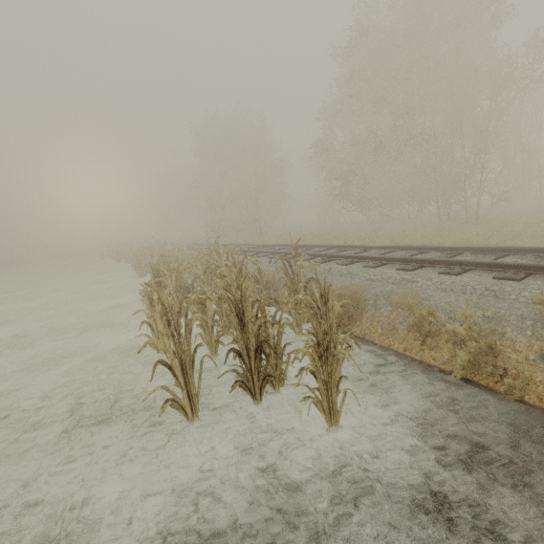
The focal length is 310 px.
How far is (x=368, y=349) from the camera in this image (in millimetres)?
5338

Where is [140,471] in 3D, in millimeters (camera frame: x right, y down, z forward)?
(-1480, 2226, 3493)

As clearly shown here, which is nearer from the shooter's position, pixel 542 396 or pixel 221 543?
pixel 221 543

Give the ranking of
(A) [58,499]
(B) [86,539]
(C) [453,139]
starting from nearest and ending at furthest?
(B) [86,539], (A) [58,499], (C) [453,139]

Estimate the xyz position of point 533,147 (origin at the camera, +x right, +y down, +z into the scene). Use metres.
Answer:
(21.08, -10.07, 24.69)

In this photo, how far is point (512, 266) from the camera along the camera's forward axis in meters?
5.66

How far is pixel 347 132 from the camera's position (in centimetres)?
2729

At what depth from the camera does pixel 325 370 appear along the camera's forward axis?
11.2ft

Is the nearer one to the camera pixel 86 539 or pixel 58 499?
pixel 86 539

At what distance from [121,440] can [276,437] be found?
6.78 feet

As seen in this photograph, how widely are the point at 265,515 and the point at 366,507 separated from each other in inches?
34.8

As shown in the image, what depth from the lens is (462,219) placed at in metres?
17.1

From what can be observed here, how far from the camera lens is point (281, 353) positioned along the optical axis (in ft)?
14.3

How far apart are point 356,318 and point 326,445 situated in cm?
294

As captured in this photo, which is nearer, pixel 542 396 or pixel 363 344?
pixel 542 396

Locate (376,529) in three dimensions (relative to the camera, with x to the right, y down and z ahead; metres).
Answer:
(0.83, 2.05, 2.56)

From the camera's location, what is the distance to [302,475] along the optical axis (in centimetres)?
314

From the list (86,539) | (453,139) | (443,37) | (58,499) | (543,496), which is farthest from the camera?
(443,37)

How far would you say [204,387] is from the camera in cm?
509

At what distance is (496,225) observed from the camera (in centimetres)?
1406

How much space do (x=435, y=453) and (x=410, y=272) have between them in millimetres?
4346

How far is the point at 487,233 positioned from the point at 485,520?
12514 mm
